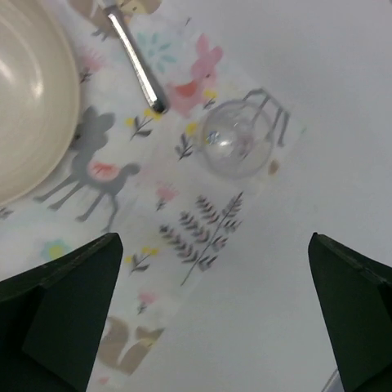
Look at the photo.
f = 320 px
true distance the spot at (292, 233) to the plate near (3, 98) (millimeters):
316
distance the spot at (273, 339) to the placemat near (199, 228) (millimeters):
183
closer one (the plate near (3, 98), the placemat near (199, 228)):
plate
